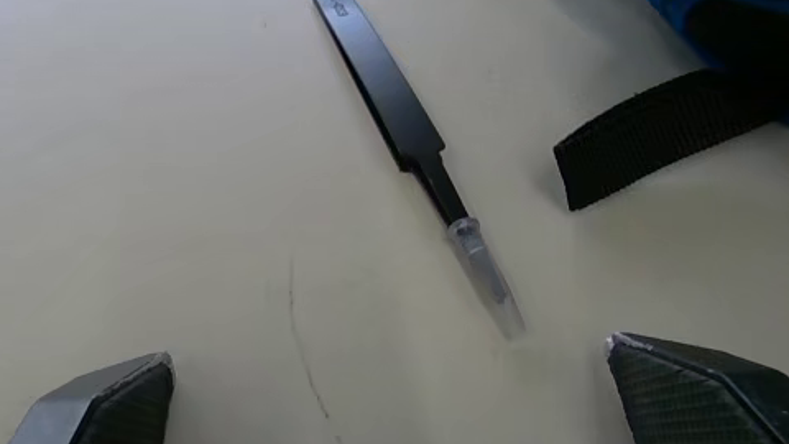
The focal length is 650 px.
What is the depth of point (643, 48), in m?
0.150
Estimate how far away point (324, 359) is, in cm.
10.7
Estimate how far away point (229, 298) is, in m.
0.112
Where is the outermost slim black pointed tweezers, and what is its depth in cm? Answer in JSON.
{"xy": [413, 138], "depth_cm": 13.0}
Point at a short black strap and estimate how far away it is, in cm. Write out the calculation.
Location: (704, 107)
Endpoints: (652, 89), (682, 157)
Span in pixels = √((682 - 652)² + (157 - 89)²) = 74 px
Actual span ≈ 1.5 cm
Depth = focal length · actual span / span in pixels = 650 · 1.5 / 74 = 13.2 cm
